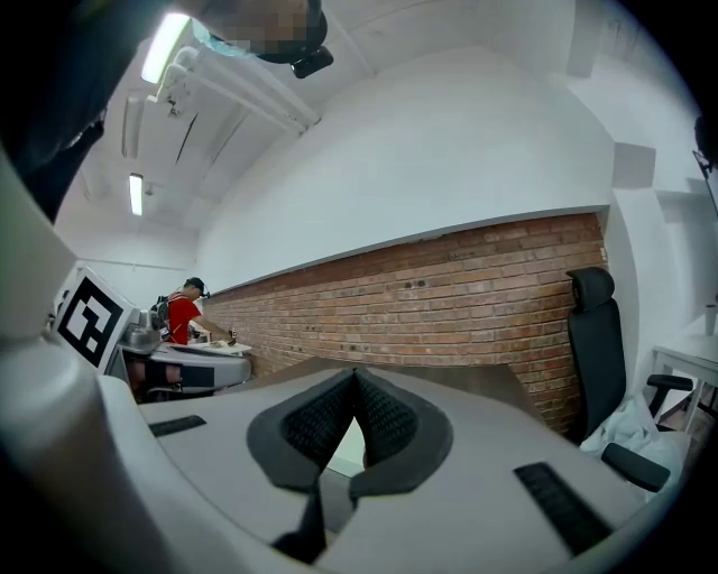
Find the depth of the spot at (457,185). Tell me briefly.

Looks like 662 mm.

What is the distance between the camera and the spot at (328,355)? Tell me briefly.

About 1129 mm from the camera.

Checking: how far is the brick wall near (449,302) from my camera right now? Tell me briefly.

784 mm or so.

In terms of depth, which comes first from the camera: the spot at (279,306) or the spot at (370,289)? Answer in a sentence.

The spot at (370,289) is nearer the lens.

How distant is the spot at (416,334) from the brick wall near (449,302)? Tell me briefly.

240 mm

